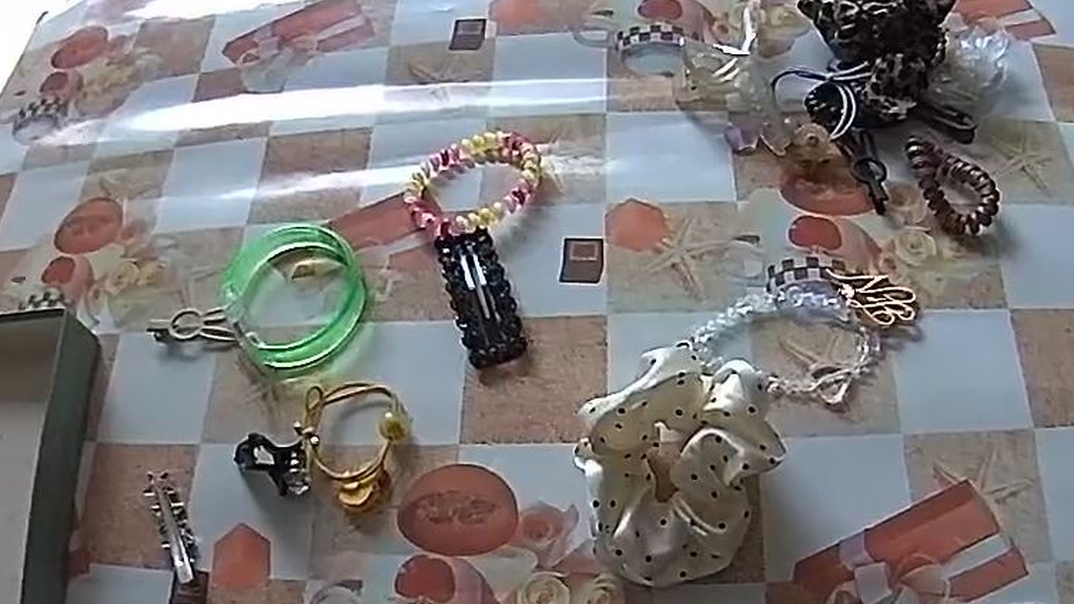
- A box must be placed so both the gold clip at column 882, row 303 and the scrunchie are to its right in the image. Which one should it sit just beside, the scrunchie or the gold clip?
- the scrunchie
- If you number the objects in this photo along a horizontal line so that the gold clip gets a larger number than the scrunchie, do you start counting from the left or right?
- left
